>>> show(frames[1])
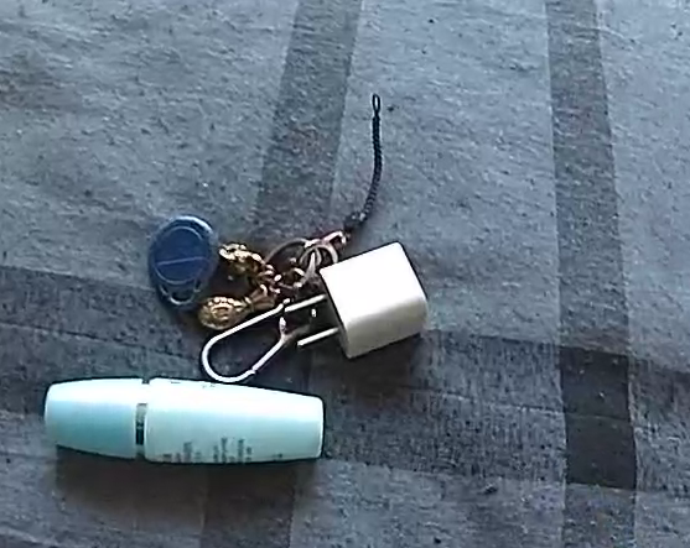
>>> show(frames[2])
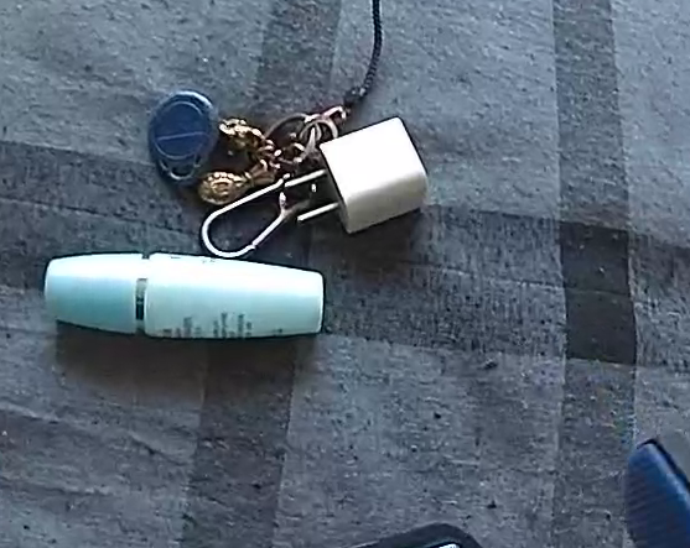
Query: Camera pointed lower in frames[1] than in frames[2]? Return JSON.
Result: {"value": "no"}
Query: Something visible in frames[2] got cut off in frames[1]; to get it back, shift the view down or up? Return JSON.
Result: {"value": "down"}
